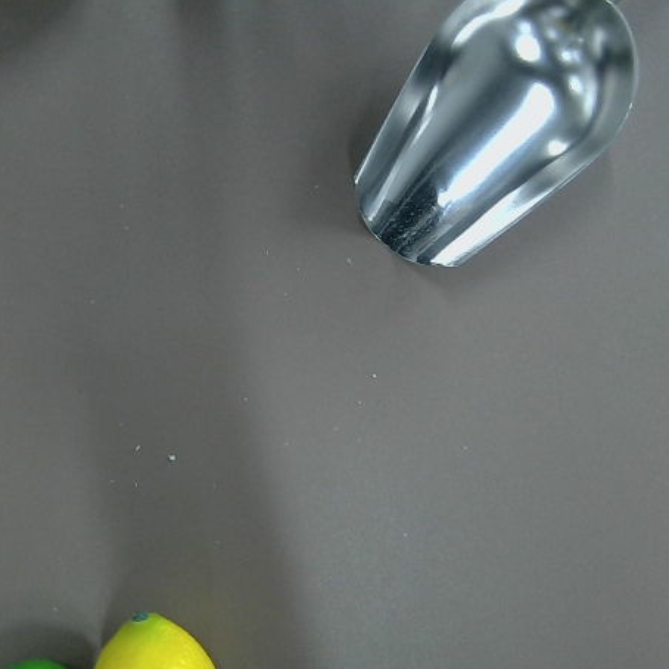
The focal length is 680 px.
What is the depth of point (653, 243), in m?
0.361
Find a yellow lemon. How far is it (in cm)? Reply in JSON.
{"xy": [151, 640], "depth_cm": 33.9}
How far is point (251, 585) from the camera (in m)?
0.374
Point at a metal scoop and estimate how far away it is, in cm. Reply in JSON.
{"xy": [520, 90], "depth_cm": 33.8}
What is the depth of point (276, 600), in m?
0.374
